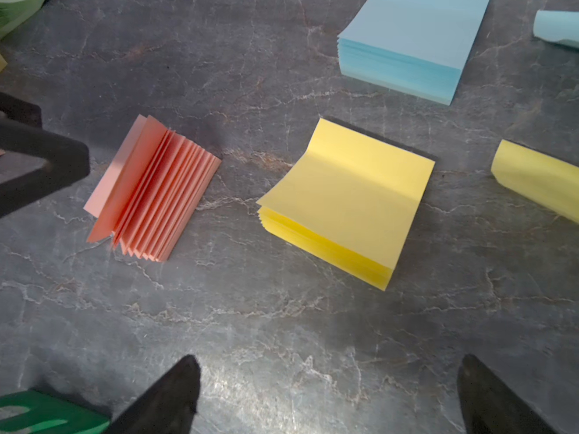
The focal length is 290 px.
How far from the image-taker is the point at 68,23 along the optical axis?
30.2 cm

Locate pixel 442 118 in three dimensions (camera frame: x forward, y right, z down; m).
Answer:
(0.175, 0.098, -0.058)

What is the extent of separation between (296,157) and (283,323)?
101mm

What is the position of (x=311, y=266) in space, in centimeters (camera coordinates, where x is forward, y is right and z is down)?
(18.4, 1.5, 2.9)

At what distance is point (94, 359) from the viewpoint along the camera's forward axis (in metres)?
0.219

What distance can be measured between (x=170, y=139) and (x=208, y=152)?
2.5cm

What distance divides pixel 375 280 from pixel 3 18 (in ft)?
1.373

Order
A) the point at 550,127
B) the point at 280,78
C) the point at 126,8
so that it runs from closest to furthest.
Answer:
the point at 550,127 → the point at 280,78 → the point at 126,8

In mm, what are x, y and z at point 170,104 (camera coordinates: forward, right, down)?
(244, -92, -84)

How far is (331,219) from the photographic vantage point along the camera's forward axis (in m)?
0.153

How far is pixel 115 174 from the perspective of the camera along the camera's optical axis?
0.184m

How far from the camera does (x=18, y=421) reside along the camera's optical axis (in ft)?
0.626

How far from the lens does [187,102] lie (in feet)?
0.785

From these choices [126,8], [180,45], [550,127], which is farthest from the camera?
[126,8]

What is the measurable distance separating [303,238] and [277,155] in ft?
0.237

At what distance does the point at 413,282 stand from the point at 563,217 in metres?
0.087

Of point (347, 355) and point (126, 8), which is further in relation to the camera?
point (126, 8)

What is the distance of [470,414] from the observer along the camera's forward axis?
8.4 centimetres

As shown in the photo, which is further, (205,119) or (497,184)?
(205,119)

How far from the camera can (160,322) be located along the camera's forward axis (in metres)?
0.208

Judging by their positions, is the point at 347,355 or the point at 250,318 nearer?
the point at 347,355

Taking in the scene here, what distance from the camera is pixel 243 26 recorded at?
0.782 ft

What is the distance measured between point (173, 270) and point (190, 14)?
20.0 cm
